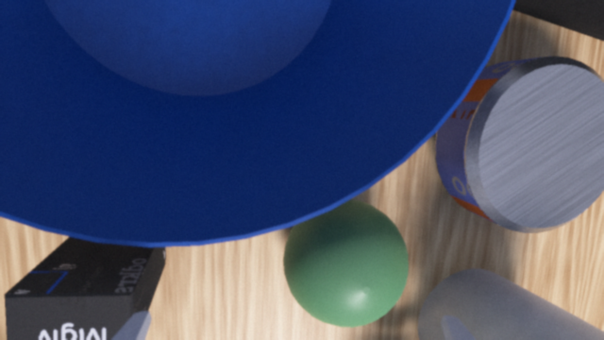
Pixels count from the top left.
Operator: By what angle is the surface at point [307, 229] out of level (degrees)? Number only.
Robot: 76
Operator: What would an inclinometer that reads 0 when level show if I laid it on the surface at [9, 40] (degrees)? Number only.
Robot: 55
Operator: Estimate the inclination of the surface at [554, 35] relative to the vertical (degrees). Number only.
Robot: 90
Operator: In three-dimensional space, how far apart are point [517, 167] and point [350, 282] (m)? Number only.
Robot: 0.097
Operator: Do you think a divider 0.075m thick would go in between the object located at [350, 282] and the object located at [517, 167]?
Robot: no
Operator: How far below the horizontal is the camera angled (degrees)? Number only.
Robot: 75
